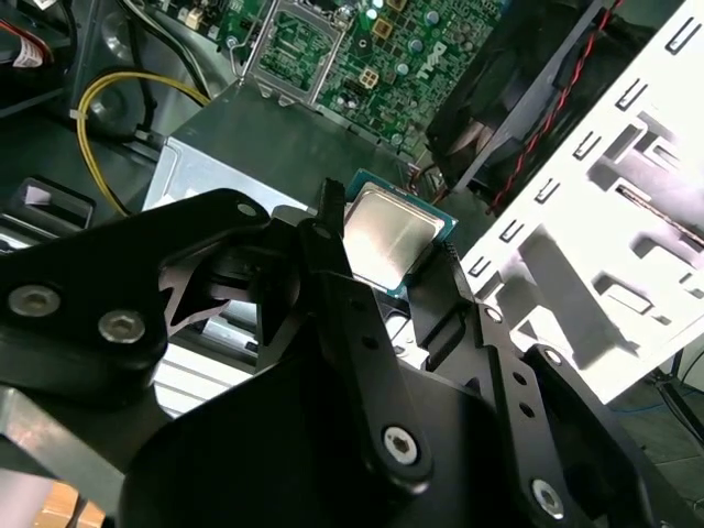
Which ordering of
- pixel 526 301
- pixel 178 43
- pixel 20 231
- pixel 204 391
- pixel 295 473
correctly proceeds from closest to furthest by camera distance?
1. pixel 295 473
2. pixel 20 231
3. pixel 204 391
4. pixel 178 43
5. pixel 526 301

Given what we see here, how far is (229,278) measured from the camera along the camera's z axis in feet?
0.34

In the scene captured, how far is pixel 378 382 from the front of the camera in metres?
0.07

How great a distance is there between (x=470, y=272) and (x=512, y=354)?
4.09 inches

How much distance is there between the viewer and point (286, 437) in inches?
2.57

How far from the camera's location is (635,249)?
1.264 ft

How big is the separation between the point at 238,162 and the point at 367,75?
139mm

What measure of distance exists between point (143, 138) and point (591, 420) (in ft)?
1.14

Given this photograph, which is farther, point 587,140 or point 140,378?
point 587,140

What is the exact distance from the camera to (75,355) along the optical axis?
59 millimetres

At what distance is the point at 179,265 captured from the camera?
8.7 centimetres

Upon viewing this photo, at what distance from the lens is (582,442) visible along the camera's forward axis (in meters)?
0.10

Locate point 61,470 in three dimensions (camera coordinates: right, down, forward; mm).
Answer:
(-42, 30, 62)

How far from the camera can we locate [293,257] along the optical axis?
10.7cm

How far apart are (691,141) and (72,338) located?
0.42 metres

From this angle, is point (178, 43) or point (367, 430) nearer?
point (367, 430)

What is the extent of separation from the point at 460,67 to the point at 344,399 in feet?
0.94

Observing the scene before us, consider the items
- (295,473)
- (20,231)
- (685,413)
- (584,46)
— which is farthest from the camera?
(685,413)

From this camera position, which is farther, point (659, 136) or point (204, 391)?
point (659, 136)

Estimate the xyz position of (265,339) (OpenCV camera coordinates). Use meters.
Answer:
(-0.021, 0.019, 0.107)

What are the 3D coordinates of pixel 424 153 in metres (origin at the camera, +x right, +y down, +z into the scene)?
(0.051, -0.075, 0.303)

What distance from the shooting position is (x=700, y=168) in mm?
344

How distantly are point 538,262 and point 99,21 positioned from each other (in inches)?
15.00
